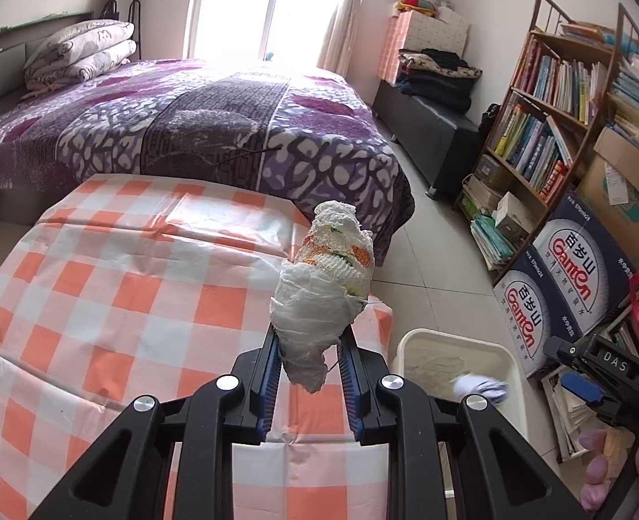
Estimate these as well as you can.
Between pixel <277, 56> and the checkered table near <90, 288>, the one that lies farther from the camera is pixel <277, 56>.
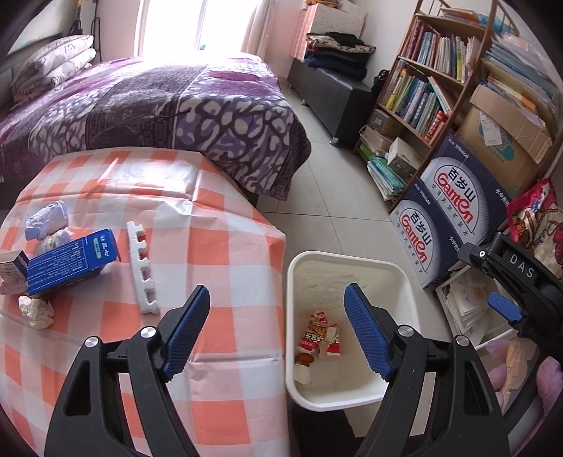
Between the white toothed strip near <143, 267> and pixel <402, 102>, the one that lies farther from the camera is pixel <402, 102>.
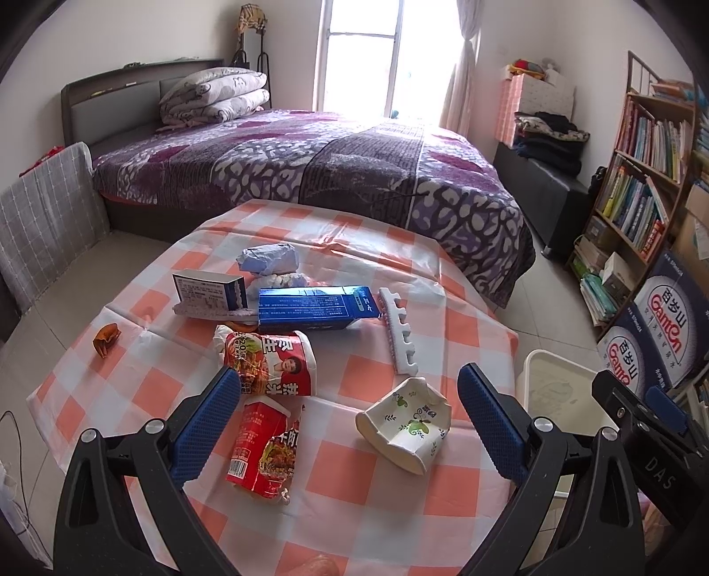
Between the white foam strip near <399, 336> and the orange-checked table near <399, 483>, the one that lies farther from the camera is the white foam strip.
